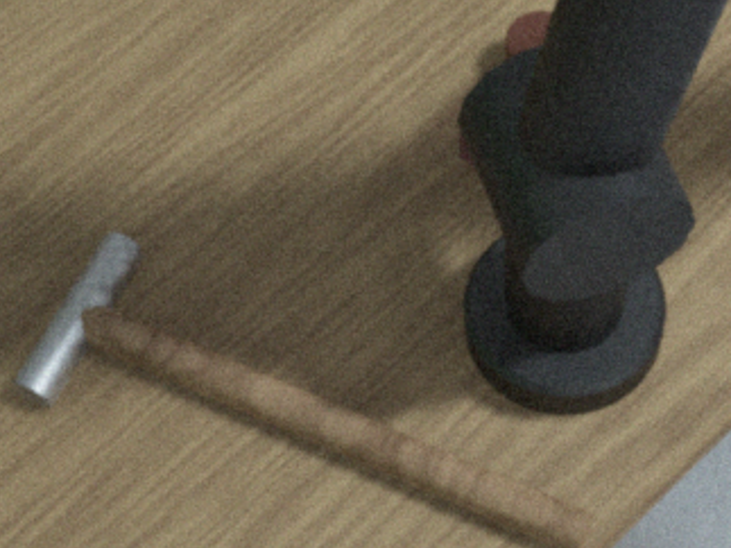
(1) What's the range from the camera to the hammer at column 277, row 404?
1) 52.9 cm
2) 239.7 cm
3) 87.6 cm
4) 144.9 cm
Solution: 3
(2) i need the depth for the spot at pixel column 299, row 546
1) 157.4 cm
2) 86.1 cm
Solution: 2
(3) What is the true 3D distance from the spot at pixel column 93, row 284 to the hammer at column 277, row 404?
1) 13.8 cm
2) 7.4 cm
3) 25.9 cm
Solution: 1
